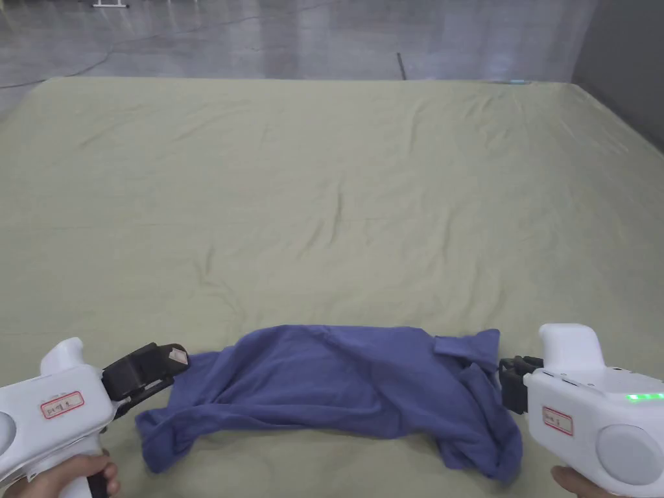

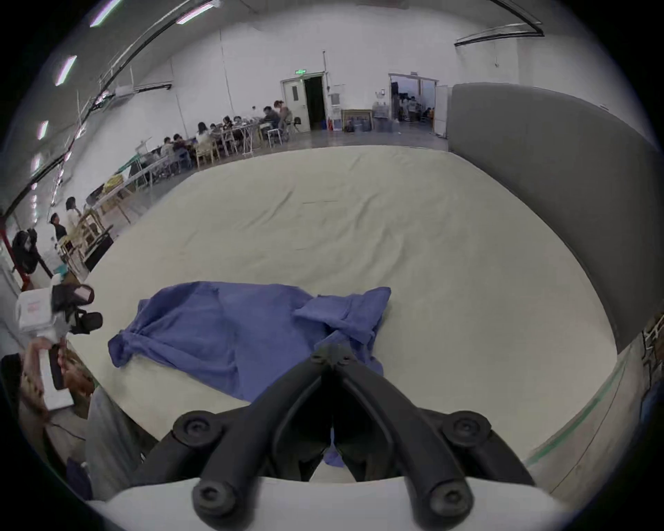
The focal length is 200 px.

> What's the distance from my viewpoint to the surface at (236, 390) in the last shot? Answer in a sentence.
The camera is 170 mm from the surface at (236, 390) in the last shot.
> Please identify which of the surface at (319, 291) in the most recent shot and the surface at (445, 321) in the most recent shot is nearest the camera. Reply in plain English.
The surface at (445, 321) in the most recent shot, by the look of it.
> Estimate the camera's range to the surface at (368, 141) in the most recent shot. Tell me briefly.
Close to 4175 mm.
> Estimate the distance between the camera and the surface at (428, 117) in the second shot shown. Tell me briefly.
About 5611 mm.
